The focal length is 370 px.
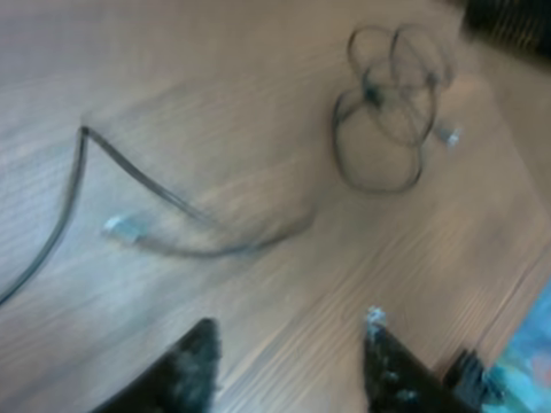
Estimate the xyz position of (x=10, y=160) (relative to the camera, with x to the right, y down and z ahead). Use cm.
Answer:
(-22.0, -3.9, 31.9)

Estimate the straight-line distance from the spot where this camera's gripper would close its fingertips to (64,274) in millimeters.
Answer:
289

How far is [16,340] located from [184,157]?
0.210m

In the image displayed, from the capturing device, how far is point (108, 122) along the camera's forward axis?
36.3 centimetres

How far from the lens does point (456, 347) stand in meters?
0.525

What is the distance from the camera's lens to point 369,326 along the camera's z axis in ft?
1.508

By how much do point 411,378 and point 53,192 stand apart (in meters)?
0.344

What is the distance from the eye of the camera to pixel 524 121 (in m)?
0.705

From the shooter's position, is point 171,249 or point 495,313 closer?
point 171,249

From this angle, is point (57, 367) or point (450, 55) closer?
point (57, 367)

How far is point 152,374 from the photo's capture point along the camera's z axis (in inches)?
2.55

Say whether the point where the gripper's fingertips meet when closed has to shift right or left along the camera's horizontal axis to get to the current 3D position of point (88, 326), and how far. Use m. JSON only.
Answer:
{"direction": "left", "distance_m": 0.161}

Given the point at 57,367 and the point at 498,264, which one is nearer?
the point at 57,367

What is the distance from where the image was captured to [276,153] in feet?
1.464

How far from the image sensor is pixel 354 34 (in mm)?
558

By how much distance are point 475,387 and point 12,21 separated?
67.1 centimetres

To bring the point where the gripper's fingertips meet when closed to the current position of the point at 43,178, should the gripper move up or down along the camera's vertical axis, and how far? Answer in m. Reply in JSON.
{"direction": "up", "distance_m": 0.058}

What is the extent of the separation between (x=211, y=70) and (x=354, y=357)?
1.228 feet

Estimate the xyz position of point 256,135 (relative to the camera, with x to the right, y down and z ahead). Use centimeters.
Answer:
(-2.2, -8.3, 43.9)

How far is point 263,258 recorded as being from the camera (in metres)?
0.410

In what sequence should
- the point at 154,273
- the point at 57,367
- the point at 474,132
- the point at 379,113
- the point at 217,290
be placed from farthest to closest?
the point at 474,132 > the point at 379,113 > the point at 217,290 > the point at 154,273 > the point at 57,367

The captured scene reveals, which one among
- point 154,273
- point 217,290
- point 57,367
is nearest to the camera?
point 57,367

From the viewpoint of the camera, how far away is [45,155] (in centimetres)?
33.2

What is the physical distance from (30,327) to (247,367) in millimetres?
193

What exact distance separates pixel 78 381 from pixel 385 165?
17.24 inches

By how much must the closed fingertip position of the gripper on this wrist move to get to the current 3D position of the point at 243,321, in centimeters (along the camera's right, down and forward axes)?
(-3.6, 8.5, 29.0)

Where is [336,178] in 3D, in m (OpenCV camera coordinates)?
(0.080, -0.037, 0.484)
